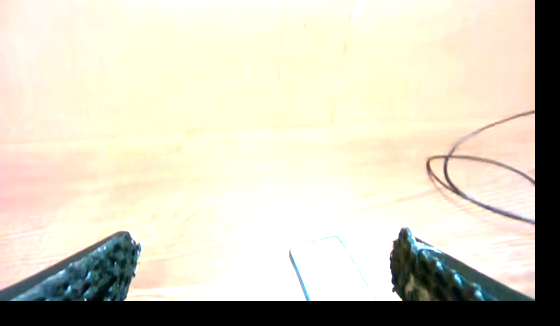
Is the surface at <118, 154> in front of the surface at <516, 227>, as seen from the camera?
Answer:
no
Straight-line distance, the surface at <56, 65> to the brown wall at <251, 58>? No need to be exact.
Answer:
38 cm
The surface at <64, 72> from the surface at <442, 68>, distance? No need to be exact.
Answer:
84 cm
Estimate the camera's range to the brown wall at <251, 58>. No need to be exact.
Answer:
57 cm
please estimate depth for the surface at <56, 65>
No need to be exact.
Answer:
52 cm
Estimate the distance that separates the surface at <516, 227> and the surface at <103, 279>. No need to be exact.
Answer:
57 cm
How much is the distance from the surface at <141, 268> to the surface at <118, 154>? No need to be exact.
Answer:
29 cm
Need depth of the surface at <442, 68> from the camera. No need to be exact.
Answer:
66 cm
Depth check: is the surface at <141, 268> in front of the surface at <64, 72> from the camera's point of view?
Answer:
yes
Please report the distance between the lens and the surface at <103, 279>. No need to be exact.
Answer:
8 cm
